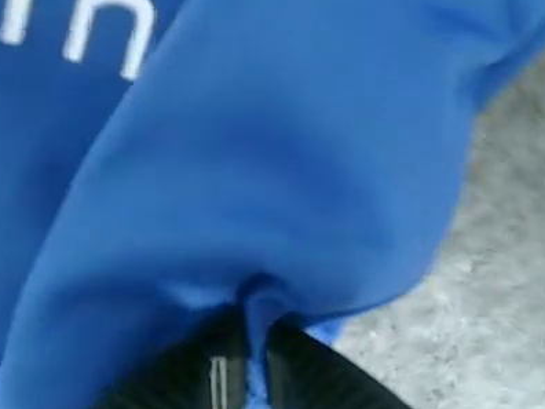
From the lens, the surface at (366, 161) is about 11.6 centimeters away.
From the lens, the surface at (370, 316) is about 14.4 centimeters away.
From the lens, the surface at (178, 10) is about 9.9 centimeters away.
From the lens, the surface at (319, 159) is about 11.5 centimeters away.
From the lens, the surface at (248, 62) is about 10.6 centimeters away.
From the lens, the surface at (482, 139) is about 12.7 centimeters away.
